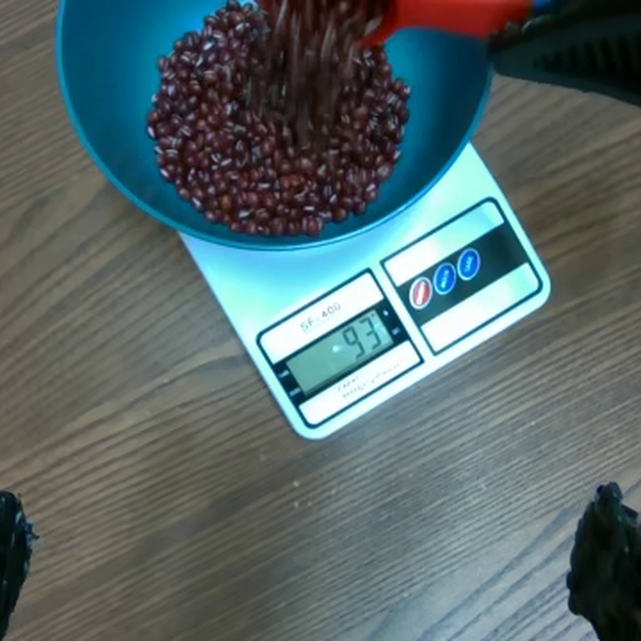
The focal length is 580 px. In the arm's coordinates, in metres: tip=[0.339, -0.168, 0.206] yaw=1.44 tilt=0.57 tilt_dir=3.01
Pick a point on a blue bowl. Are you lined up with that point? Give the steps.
Blue bowl: at (120, 34)
Going straight down, the gripper lands at: (308, 435)
Error right in the picture: about -0.082 m
Error up in the picture: about 0.175 m
Picture right, in the arm's axes = (cos(yaw), sin(yaw)) = (cos(1.44), sin(1.44)) = (0.130, 0.991)
Picture up, in the arm's axes = (-sin(yaw), cos(yaw)) = (-0.991, 0.130)
Move = error right * picture right + error up * picture up = -0.082 * (0.130, 0.991) + 0.175 * (-0.991, 0.130) = (-0.184, -0.059) m
Goal = tip + move = (0.339, -0.168) + (-0.184, -0.059) = (0.155, -0.227) m
Length of the move = sqrt((-0.184)^2 + (-0.059)^2) = 0.193 m
Lined up (within 0.02 m)? 0.193 >= 0.02, so no
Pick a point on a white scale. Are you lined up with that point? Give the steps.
White scale: at (362, 310)
Going straight down, the gripper lands at: (308, 435)
Error right in the picture: about 0.027 m
Error up in the picture: about 0.062 m
Picture right, in the arm's axes = (cos(yaw), sin(yaw)) = (cos(1.44), sin(1.44)) = (0.130, 0.991)
Picture up, in the arm's axes = (-sin(yaw), cos(yaw)) = (-0.991, 0.130)
Move = error right * picture right + error up * picture up = 0.027 * (0.130, 0.991) + 0.062 * (-0.991, 0.130) = (-0.058, 0.035) m
Goal = tip + move = (0.339, -0.168) + (-0.058, 0.035) = (0.281, -0.133) m
Length of the move = sqrt((-0.058)^2 + 0.035^2) = 0.068 m
Lined up (within 0.02 m)? 0.068 >= 0.02, so no
